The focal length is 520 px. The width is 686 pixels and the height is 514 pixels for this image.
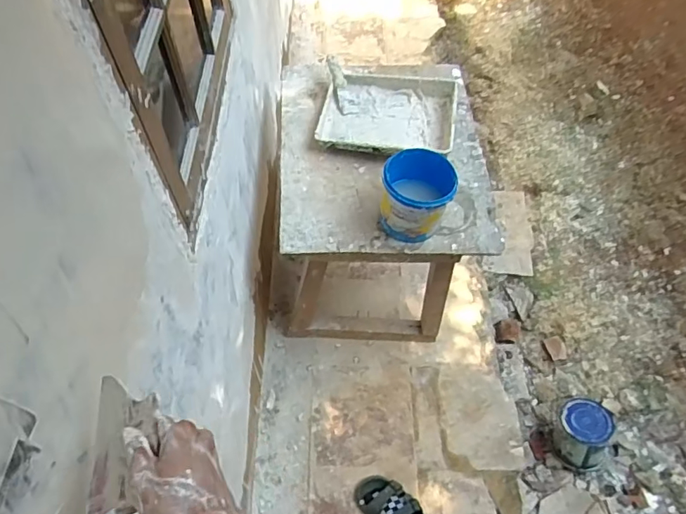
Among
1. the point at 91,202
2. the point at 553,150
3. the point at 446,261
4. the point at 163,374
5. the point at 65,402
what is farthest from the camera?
the point at 553,150

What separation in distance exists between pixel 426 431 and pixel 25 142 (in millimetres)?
1346

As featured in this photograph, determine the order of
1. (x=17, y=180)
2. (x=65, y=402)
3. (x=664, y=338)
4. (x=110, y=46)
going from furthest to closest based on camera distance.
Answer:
(x=664, y=338) > (x=110, y=46) > (x=65, y=402) > (x=17, y=180)

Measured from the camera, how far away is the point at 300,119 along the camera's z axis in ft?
4.75

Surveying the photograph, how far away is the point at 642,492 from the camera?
1.60 meters

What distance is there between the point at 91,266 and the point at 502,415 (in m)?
1.34

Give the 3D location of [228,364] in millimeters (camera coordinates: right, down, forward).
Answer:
(-258, 241, 1156)

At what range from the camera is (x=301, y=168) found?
1338 mm

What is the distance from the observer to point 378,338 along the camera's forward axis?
5.364ft

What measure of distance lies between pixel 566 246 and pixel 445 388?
0.86 metres

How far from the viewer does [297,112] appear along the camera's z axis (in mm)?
1462

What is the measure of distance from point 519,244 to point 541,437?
75.9cm

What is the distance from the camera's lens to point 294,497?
4.630ft

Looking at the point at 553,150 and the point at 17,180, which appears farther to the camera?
the point at 553,150

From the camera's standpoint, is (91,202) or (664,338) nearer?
(91,202)

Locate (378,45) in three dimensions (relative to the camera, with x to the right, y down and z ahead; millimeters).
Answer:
(175, -1042, 2533)

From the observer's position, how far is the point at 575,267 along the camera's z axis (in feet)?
6.58

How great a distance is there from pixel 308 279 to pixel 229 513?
1.02 meters

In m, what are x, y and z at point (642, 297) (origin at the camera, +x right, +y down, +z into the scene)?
(1.152, 0.156, 1.985)

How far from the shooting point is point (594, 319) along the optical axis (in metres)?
1.91

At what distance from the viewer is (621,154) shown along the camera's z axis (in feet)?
7.84

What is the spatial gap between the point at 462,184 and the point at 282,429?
0.86m
